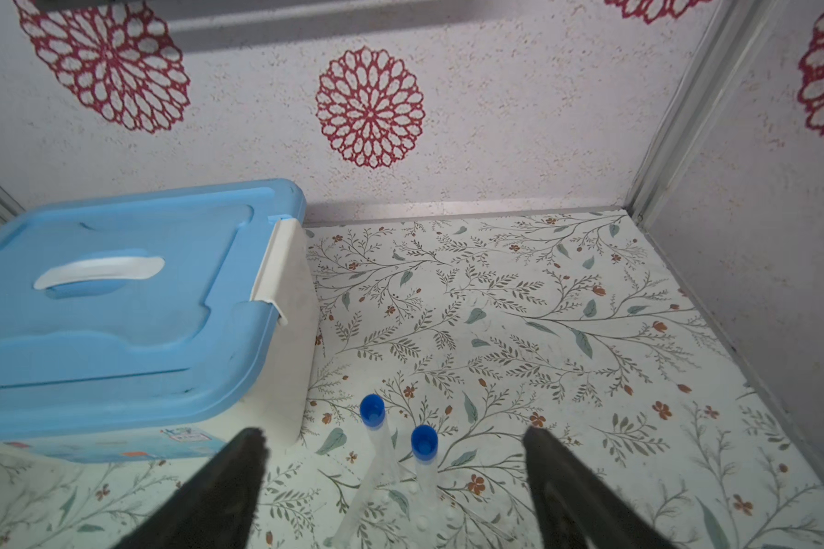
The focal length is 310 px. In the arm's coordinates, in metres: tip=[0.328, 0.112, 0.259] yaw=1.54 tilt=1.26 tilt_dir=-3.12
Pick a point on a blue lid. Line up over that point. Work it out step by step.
Blue lid: pixel (424, 437)
Spot straight below the gripper: (432, 546)
Error right in the image ~ 0.006 m (measured parallel to the ground, though from here the point appears left of the landing spot)
Error up in the image ~ 0.031 m
Image right, in the arm's axes = (cos(yaw), sin(yaw)) = (cos(1.54), sin(1.54)) = (0.031, 1.000)
Image up, in the arm's axes = (-sin(yaw), cos(yaw)) = (-1.000, 0.031)
Move = error right * image right + error up * image up = 0.006 * (0.031, 1.000) + 0.031 * (-1.000, 0.031) = (-0.031, 0.007) m
Target = tip + move = (0.328, 0.112) + (-0.031, 0.007) = (0.297, 0.119) m
Distance to move = sqrt((-0.031)**2 + 0.007**2) = 0.032 m
Lined up before moving (within 0.02 m)? 0.032 >= 0.02, so no
